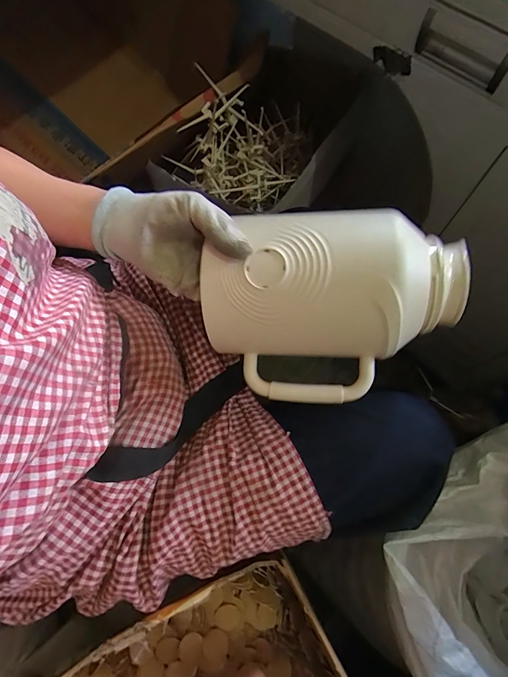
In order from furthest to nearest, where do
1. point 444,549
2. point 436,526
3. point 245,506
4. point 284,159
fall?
point 284,159 → point 444,549 → point 436,526 → point 245,506

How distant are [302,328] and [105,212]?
0.643 feet

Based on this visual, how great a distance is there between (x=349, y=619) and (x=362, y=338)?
1.926ft

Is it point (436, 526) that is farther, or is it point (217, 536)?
point (436, 526)

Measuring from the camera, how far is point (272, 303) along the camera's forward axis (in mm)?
283

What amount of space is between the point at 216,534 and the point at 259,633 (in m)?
0.220

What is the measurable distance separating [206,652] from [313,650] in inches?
5.28

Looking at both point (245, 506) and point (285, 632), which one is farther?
point (285, 632)

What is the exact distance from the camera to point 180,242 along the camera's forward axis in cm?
30.4

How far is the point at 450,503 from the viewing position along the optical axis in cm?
43.9

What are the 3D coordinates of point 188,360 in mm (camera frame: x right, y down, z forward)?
(-78, 26, 412)

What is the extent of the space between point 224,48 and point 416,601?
100.3 centimetres

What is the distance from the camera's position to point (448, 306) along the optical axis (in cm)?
30.3

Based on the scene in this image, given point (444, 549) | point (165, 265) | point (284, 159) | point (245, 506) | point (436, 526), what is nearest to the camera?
point (165, 265)

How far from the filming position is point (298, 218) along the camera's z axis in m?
0.312

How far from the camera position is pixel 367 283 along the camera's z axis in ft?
0.843

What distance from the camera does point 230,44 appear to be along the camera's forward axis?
72.3 cm

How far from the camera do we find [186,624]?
43.6 cm

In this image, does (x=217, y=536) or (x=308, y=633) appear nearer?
(x=217, y=536)

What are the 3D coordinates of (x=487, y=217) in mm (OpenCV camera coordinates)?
(329, -171, 489)

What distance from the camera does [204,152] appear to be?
673 millimetres

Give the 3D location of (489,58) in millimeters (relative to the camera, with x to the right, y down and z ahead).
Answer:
(247, -294, 364)

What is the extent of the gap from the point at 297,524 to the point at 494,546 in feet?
0.905
